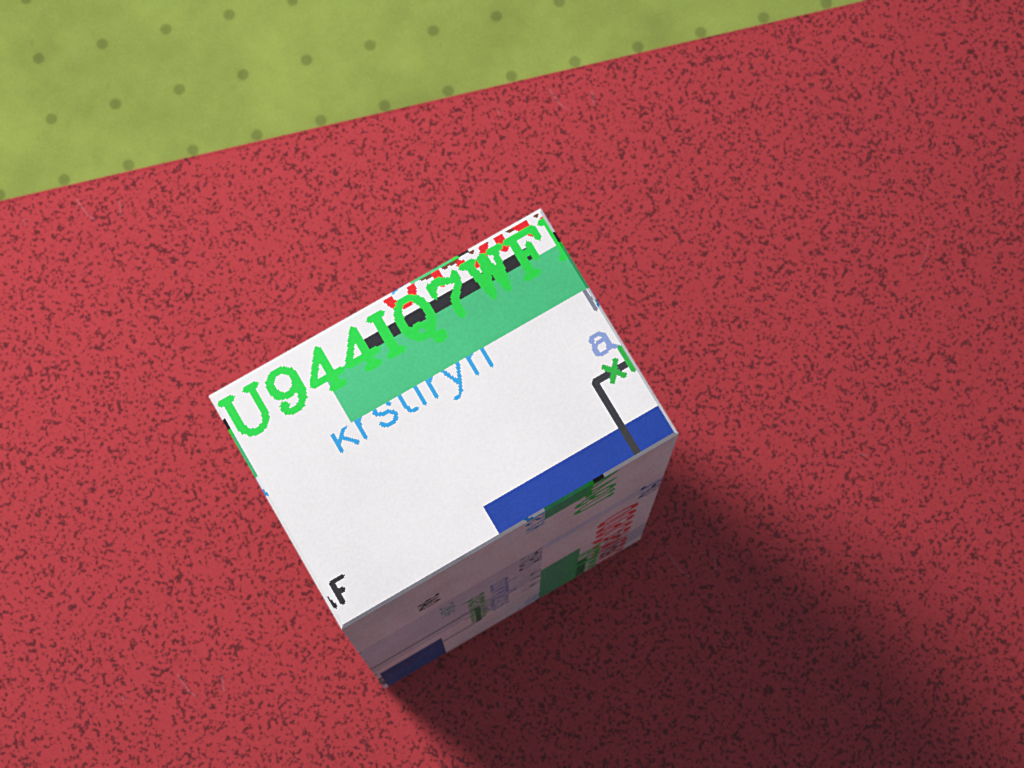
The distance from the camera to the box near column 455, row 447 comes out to 55.4cm.
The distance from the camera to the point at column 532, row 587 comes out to 68.8cm.
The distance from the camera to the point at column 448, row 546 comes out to 54.9cm.
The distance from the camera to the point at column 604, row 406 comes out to 55.6cm.
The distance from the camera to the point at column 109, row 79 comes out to 144.2cm.
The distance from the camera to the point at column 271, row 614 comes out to 72.7cm.
